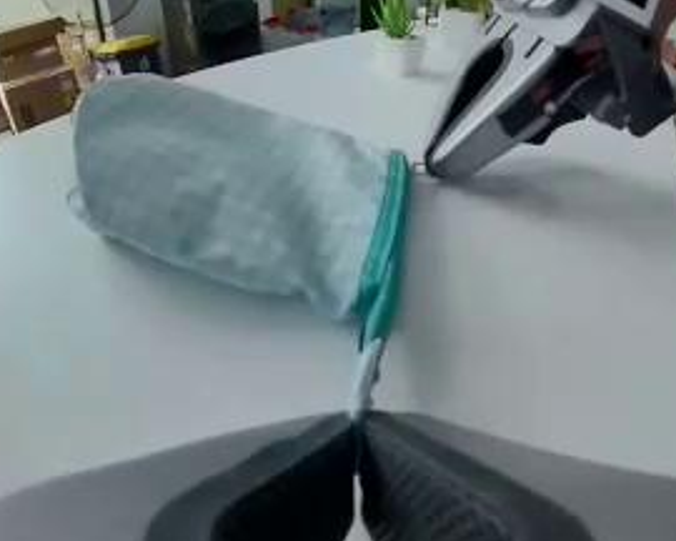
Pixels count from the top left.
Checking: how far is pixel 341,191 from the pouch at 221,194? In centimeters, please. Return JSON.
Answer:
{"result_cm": 6.4}
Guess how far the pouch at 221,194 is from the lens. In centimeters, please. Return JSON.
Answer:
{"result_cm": 16.0}
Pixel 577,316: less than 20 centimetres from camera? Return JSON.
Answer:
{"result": true}
